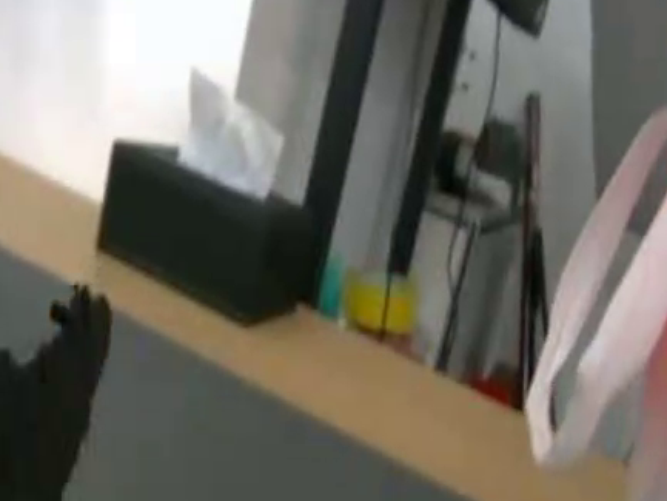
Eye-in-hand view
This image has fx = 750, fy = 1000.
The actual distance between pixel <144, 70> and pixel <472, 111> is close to 85.5 in.
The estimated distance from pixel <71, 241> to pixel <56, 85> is 10.5 in.
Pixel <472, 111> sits 118.5 in from the camera.
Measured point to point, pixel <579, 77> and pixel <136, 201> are 91.3 in apart.
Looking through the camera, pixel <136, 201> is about 32.8 in away.
